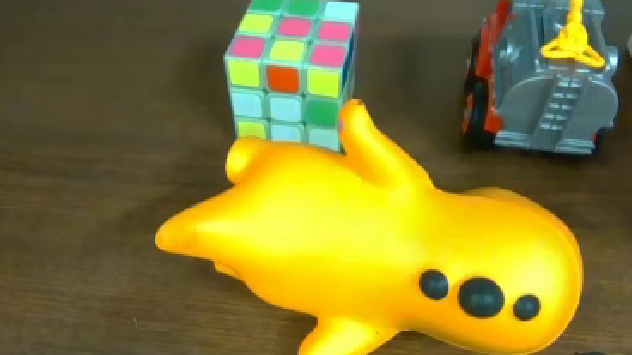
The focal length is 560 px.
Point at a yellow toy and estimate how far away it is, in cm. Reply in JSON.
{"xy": [383, 254], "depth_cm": 18.7}
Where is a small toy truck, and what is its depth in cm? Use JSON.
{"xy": [540, 93], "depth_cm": 23.2}
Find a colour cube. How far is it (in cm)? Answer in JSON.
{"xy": [292, 48], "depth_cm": 25.8}
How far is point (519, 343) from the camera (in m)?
0.18
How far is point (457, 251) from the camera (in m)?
0.18
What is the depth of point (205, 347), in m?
0.22
